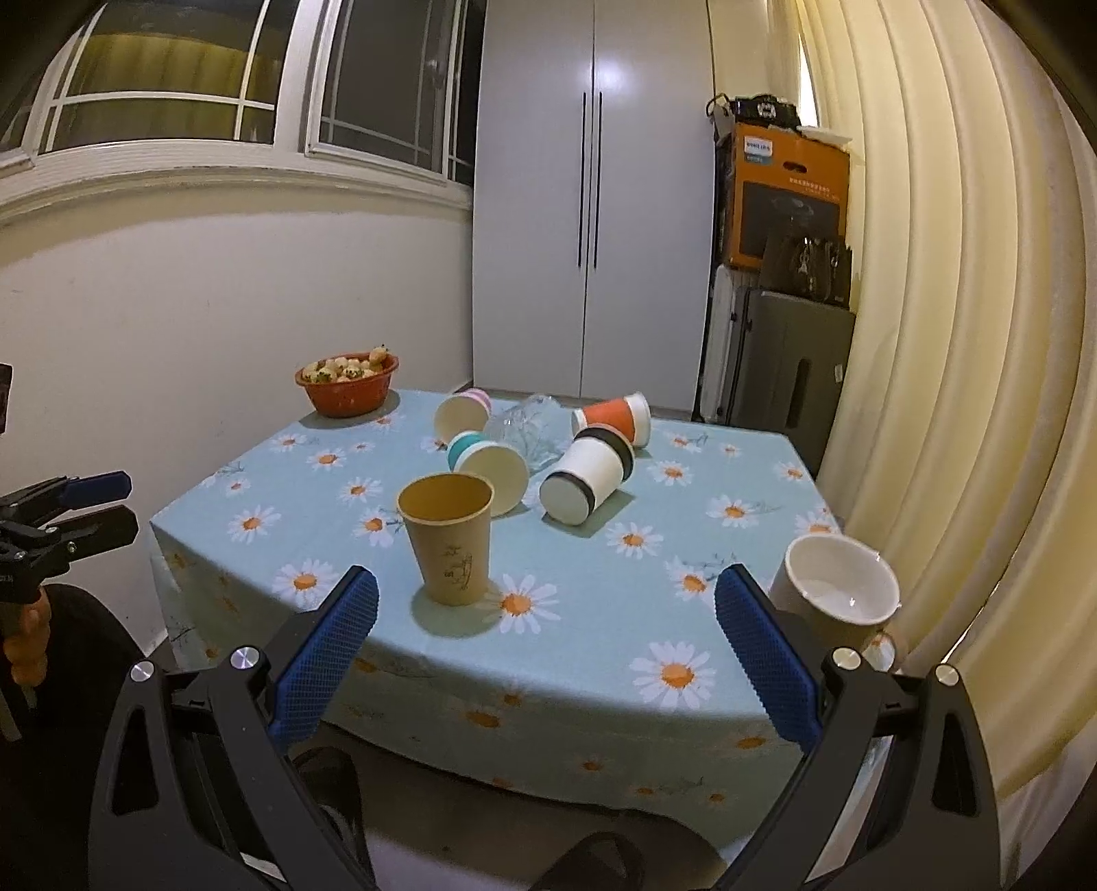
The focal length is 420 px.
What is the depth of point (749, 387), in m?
1.20
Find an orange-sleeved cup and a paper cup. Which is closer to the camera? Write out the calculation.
Orange-sleeved cup: pixel (630, 412), depth ≈ 52.4 cm
Paper cup: pixel (443, 508), depth ≈ 31.8 cm
Comparison: 31.8 < 52.4
Answer: paper cup
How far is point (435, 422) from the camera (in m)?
0.53
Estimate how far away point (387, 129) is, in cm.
101.1
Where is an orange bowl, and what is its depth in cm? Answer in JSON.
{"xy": [356, 397], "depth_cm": 61.7}
